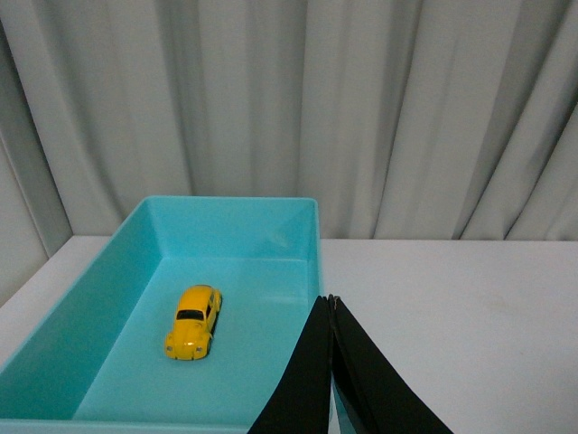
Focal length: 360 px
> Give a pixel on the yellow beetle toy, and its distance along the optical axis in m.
(193, 321), 0.388 meters
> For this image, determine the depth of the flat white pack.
not in this picture
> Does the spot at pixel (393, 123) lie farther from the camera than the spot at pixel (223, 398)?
yep
